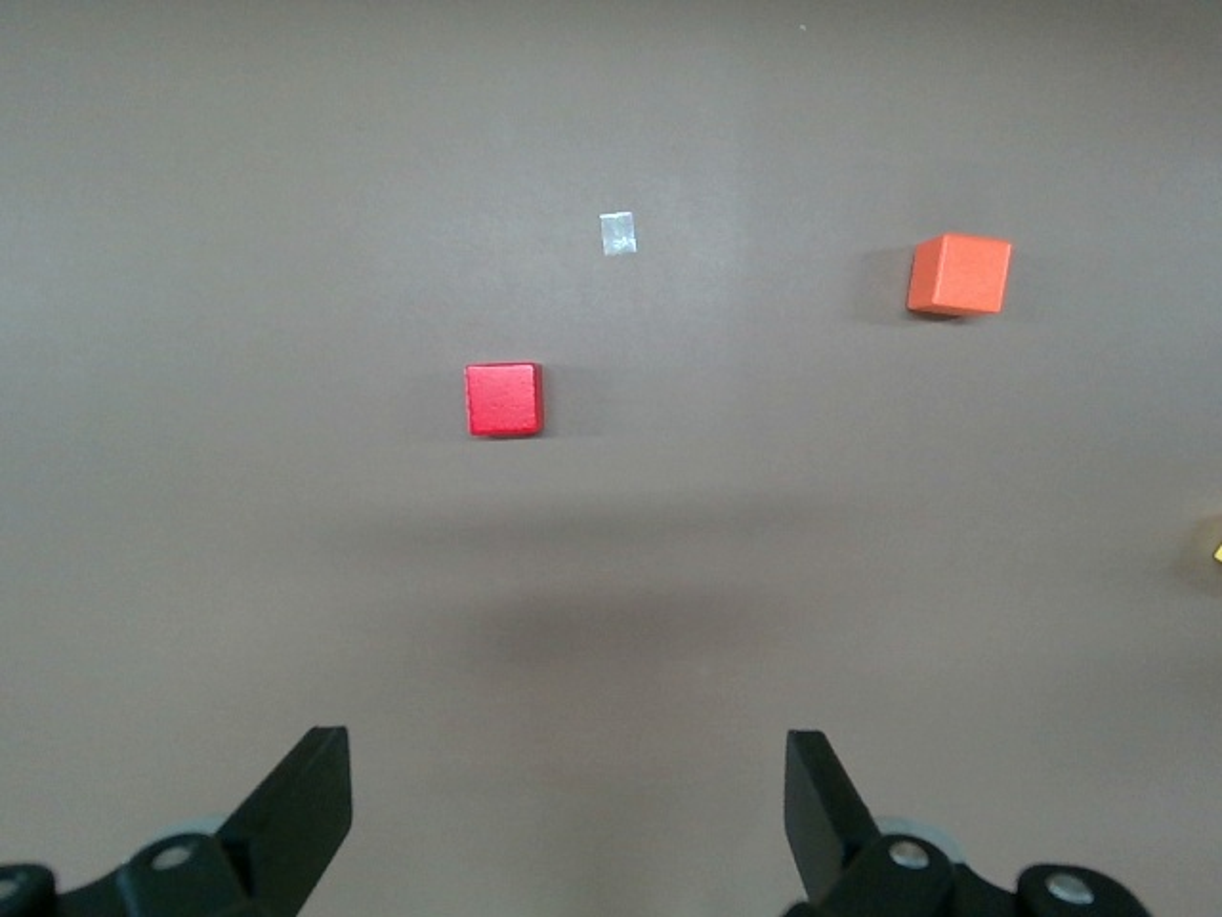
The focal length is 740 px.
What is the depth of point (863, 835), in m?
0.114
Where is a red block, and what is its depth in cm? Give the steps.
Pixel: (503, 390)
Edge pixels: (466, 400), (541, 400)
Size in pixels = 541 - 466 = 75 px
True size: about 5.2 cm
Depth = focal length * true size / size in pixels = 740 * 5.2 / 75 = 51.3 cm
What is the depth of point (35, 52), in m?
0.519
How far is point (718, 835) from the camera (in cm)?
62.7
